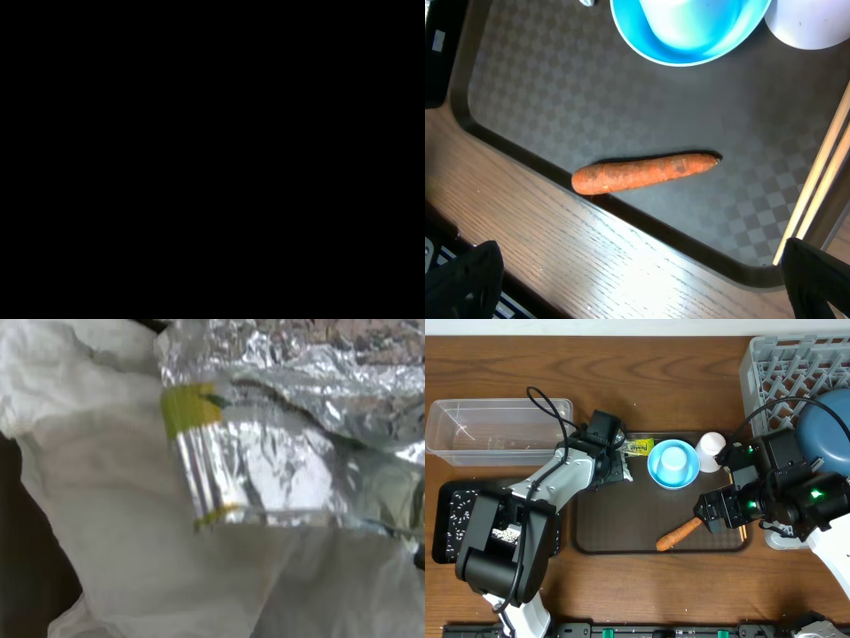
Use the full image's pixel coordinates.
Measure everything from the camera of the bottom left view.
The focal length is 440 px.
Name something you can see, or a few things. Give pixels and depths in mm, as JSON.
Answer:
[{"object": "tissue", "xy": [141, 535], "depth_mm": 78}]

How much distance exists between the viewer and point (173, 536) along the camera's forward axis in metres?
0.078

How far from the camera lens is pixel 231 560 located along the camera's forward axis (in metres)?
0.080

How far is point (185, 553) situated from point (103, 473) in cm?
2.1

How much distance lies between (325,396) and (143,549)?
0.040 meters

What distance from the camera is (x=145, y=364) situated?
8.0 centimetres

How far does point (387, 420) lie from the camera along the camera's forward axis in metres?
0.074

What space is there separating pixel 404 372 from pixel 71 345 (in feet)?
0.185

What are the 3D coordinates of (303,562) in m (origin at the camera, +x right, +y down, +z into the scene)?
(0.018, 0.017, 0.091)

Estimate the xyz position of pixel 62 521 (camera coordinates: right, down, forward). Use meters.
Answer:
(-0.028, 0.008, 0.079)

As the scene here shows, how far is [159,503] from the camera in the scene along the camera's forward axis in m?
0.079

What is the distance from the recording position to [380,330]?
2.92 inches

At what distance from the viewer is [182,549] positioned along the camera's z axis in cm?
7.8

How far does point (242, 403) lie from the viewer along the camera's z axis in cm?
7.0

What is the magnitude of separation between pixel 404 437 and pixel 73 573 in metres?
0.066
